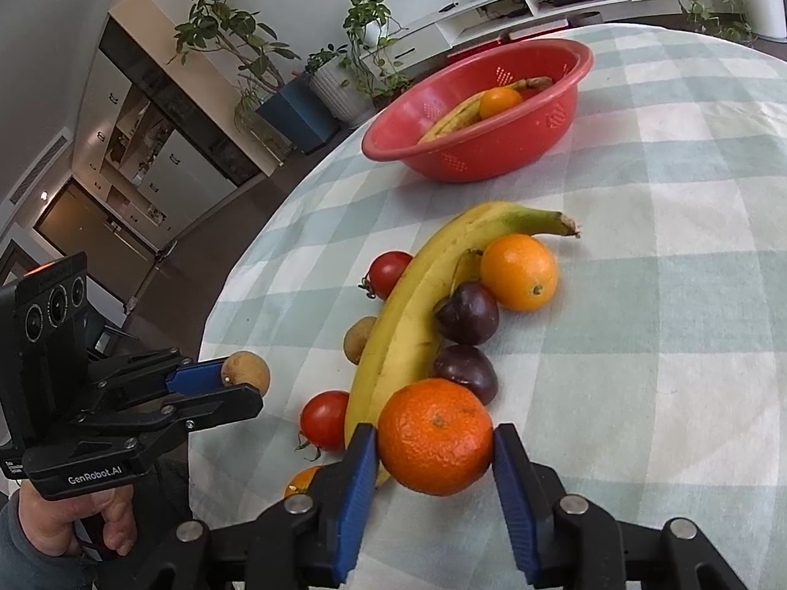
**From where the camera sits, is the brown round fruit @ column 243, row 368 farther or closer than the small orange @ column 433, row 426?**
farther

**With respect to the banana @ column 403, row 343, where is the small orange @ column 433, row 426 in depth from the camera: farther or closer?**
closer

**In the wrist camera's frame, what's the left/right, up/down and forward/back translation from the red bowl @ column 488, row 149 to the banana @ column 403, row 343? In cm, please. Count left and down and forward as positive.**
[4.8, 12.1, -4.3]

